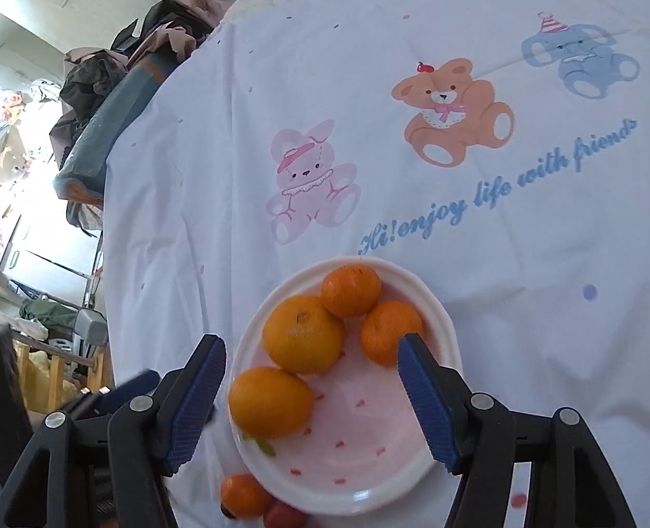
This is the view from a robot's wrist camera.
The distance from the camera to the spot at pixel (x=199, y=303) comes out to 0.345 m.
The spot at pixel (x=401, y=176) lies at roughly 0.268 m from the camera.
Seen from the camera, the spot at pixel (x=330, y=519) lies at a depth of 0.188 m.
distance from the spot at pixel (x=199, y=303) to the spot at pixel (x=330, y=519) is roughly 0.264 m
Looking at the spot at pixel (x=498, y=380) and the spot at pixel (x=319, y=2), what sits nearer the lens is the spot at pixel (x=498, y=380).
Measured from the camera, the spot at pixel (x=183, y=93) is 0.563 m away.
